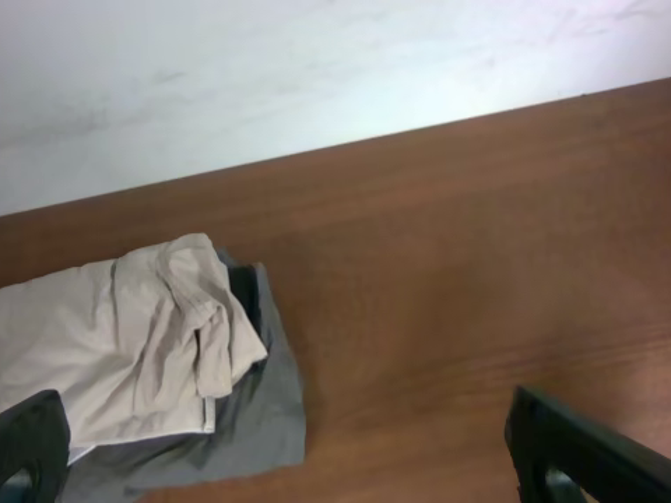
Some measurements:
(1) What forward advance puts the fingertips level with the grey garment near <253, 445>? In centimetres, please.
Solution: About 22.8 cm.
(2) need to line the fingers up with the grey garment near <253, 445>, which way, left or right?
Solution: Left.
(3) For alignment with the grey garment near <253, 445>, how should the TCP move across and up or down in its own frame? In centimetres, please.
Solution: Left 3.4 cm, down 27.4 cm.
